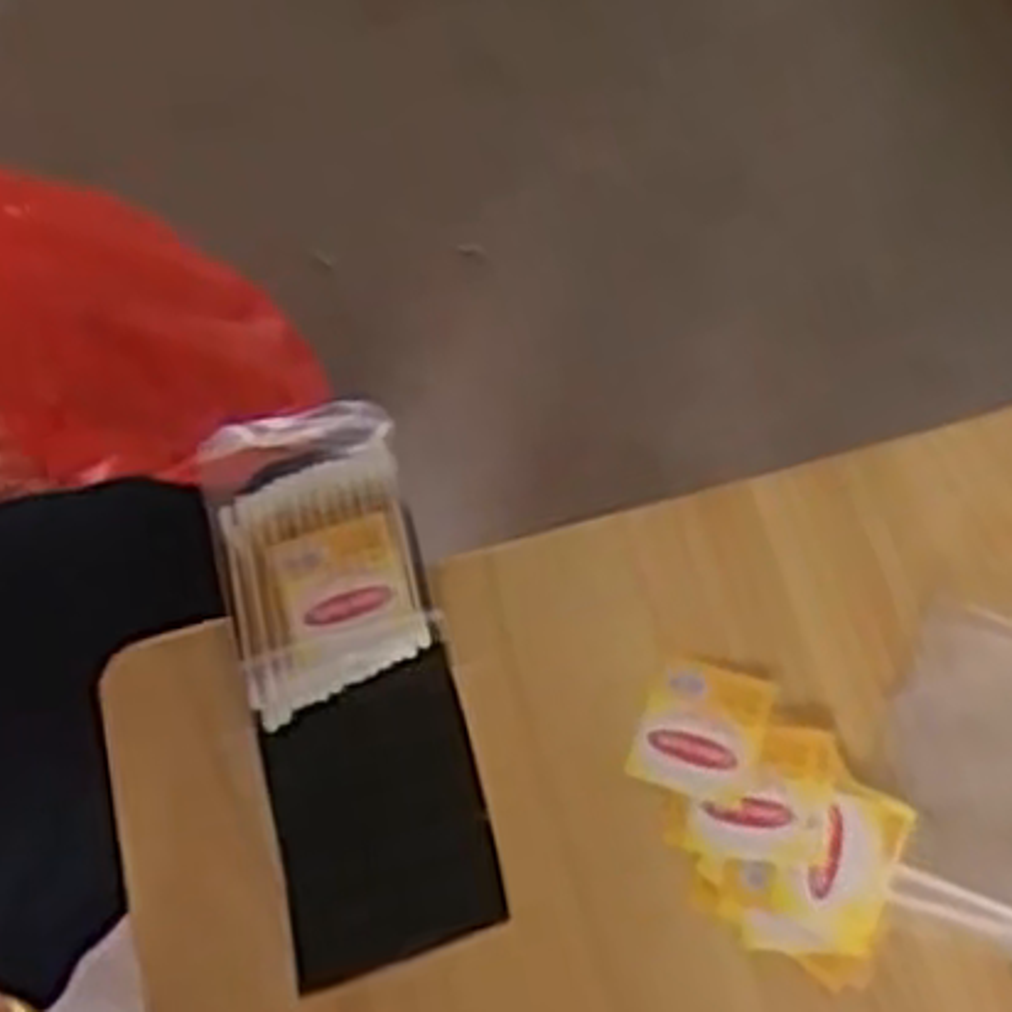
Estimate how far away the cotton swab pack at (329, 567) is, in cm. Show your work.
Opposite edges: (273, 417), (335, 696)
True size ≈ 9.5 cm
Size in pixels = sqrt((335 - 273)^2 + (696 - 417)^2) = 286 px
Focal length ≈ 1560 px
Depth = focal length * true size / size in pixels = 1560 * 9.5 / 286 = 51.8 cm
